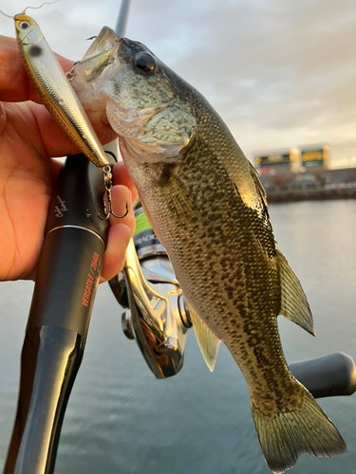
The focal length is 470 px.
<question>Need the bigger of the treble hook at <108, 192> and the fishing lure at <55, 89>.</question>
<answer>the fishing lure</answer>
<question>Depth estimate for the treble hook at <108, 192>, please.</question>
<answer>20.2 centimeters</answer>
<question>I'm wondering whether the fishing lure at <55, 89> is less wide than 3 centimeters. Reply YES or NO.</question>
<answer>YES</answer>
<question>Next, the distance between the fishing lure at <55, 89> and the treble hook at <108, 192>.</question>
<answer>4.7 centimeters</answer>
